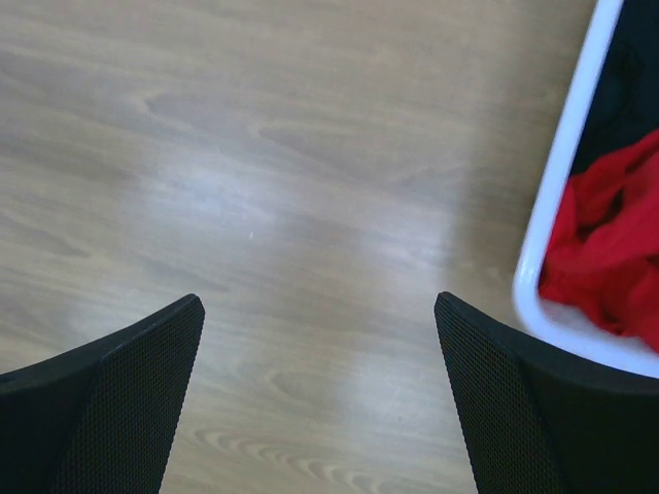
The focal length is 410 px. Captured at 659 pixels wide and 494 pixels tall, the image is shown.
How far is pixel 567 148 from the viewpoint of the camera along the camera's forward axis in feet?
0.808

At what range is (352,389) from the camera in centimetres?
36.3

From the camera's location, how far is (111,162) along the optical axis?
14.36 inches

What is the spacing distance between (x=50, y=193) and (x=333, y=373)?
0.304 meters

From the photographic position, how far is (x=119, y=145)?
0.364m

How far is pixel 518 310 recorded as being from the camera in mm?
258

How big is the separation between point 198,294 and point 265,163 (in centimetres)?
13.2

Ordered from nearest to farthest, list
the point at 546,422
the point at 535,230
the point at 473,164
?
1. the point at 546,422
2. the point at 535,230
3. the point at 473,164

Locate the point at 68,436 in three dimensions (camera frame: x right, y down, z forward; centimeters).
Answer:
(-5.0, 3.5, 7.6)

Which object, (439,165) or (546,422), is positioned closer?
(546,422)

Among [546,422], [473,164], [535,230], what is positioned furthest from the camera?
[473,164]

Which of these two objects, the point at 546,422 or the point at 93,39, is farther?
the point at 93,39

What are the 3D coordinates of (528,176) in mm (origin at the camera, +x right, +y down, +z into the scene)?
(172, -64, 352)

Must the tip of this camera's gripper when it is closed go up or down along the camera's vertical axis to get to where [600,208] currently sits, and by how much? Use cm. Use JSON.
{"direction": "up", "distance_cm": 4.8}

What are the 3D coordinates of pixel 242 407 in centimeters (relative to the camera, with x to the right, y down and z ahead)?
(-8.0, 14.2, 36.7)

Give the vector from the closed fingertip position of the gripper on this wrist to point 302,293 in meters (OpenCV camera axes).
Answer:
(-0.021, 0.020, 0.214)

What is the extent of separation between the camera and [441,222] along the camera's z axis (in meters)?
0.357

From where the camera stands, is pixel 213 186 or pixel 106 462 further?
pixel 213 186

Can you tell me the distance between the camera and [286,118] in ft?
1.177

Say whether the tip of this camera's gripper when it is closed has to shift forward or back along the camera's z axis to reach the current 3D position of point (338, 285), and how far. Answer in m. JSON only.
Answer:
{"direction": "forward", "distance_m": 0.212}

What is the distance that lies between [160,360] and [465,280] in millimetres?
295

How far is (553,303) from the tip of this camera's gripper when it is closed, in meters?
0.210

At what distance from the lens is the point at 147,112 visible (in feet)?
1.190

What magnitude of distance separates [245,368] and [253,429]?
5.6 cm

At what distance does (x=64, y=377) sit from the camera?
0.255 feet

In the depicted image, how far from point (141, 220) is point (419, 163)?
25.3 cm

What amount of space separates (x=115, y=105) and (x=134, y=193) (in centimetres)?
8.1
